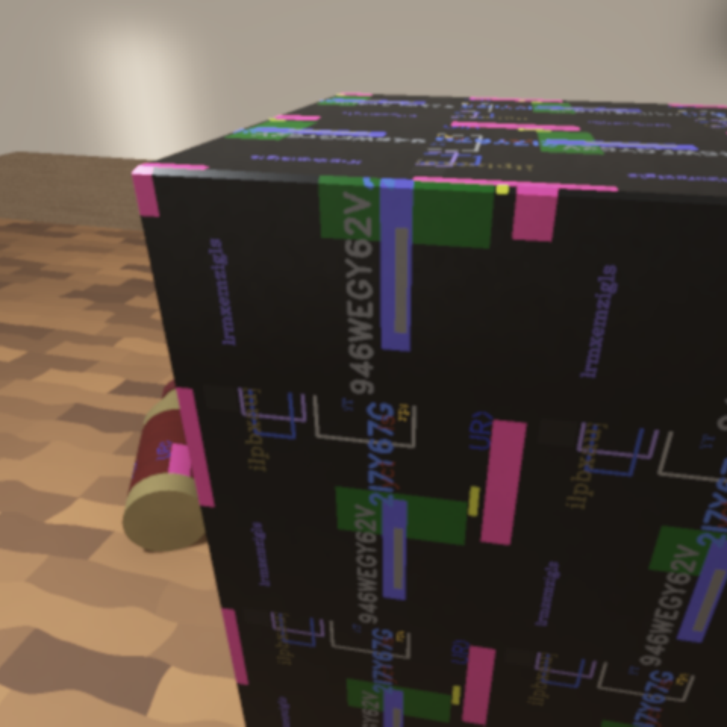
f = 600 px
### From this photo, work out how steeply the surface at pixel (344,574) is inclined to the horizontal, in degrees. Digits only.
90

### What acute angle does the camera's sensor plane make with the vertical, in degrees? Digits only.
29

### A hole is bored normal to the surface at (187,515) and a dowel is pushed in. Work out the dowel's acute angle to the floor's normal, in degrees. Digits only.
90

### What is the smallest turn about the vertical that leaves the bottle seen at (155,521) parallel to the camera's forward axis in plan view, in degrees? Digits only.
10

